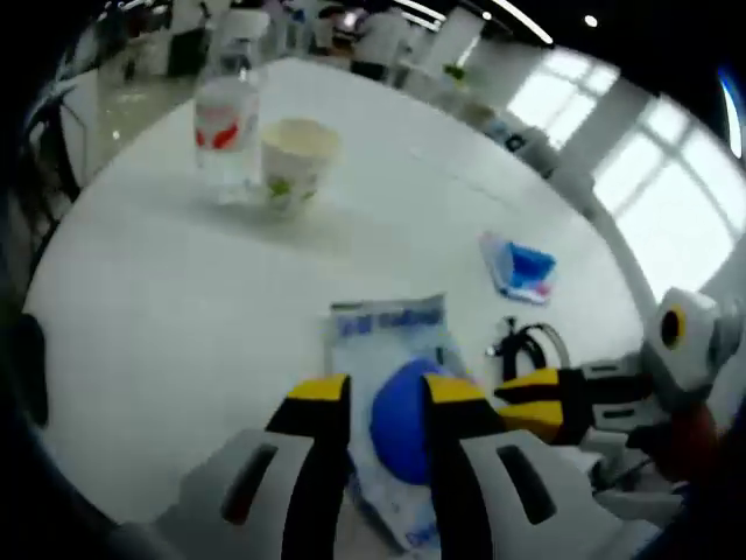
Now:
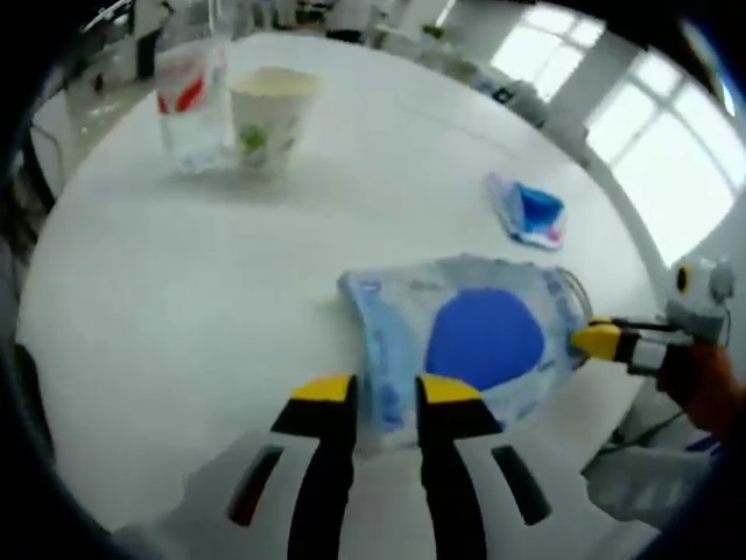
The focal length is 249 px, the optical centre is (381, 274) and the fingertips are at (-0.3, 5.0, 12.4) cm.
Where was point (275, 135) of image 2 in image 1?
[298, 187]
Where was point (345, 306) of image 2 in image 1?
[334, 335]
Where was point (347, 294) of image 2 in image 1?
[337, 325]
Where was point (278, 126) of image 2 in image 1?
[301, 180]
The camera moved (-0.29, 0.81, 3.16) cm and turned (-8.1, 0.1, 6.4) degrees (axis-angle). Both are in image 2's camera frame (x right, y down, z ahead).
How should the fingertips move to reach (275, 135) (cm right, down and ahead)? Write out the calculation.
Match in image 1: (298, 187)
Lens distortion: too large to triangulate
Depth by eye ≈ 14.0 cm
Right of the camera ≈ -7.3 cm
Down from the camera ≈ -9.5 cm
Offset = (right, down, depth) - fingertips = (-7.3, -9.5, 14.0) - (-0.3, 5.0, 12.4) = (-7.0, -14.5, 1.6) cm
Between the fingers? no
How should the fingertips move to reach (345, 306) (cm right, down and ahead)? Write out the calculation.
Match in image 1: (334, 335)
Lens distortion: small
With the camera's turn undone = (334, 335) rotated by (8.1, -0.1, -6.4) degrees = (340, 303)
Parallax in x = 340 - 345 = -5 px, too small to triangulate
Depth by eye ≈ 15.0 cm
Right of the camera = (x - centre x) * depth / focal length = (345 - 381) * 15.0 / 249 = -2.2 cm
Down from the camera = (y - centre y) * depth / focal length = (306 - 274) * 15.0 / 249 = 1.9 cm
Offset = (right, down, depth) - fingertips = (-2.2, 1.9, 15.0) - (-0.3, 5.0, 12.4) = (-1.9, -3.1, 2.6) cm
Between the fingers? no
